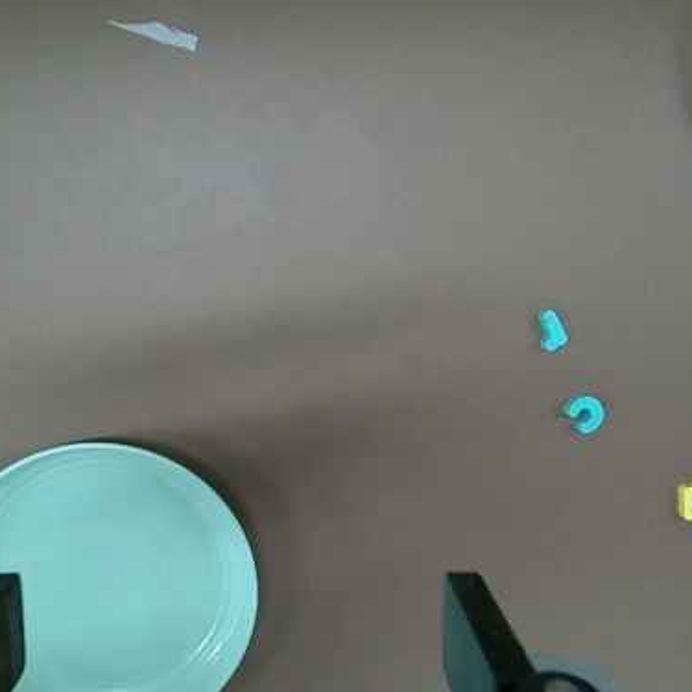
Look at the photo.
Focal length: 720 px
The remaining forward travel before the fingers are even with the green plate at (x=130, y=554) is 0.290 m.
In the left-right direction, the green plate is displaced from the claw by 0.088 m to the left.
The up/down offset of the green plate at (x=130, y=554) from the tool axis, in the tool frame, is 0.117 m down.
